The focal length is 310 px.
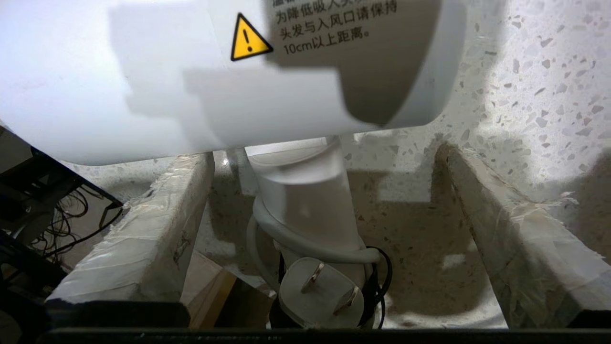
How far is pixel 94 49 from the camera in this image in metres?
0.07

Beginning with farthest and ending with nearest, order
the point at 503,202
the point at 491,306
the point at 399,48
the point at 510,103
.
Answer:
the point at 491,306, the point at 510,103, the point at 503,202, the point at 399,48

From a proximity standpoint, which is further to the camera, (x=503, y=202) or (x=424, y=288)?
(x=424, y=288)

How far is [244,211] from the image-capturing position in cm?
16.5

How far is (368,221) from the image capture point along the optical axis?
0.513 feet

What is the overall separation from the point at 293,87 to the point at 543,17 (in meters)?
0.10

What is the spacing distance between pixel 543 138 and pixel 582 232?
0.169ft

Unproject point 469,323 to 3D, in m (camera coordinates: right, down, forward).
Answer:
(0.092, 0.085, 0.172)

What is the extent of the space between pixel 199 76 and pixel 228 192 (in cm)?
9.7

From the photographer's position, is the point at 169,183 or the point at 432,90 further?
the point at 169,183

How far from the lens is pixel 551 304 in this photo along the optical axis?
0.225ft

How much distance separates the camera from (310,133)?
8.5 centimetres

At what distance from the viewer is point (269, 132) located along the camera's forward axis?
0.08 metres

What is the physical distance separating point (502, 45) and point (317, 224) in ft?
0.32

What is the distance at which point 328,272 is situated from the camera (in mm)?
103

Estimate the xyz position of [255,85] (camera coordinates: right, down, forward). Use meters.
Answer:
(-0.012, -0.021, 0.072)

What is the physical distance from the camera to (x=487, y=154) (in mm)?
132

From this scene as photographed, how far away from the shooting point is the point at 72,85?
75 mm

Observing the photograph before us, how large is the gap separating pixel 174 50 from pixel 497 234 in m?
0.10

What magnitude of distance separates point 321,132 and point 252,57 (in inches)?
1.08

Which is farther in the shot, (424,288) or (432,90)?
(424,288)

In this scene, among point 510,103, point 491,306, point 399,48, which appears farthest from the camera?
point 491,306

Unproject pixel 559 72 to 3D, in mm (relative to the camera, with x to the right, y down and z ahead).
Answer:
(96, -38, 115)
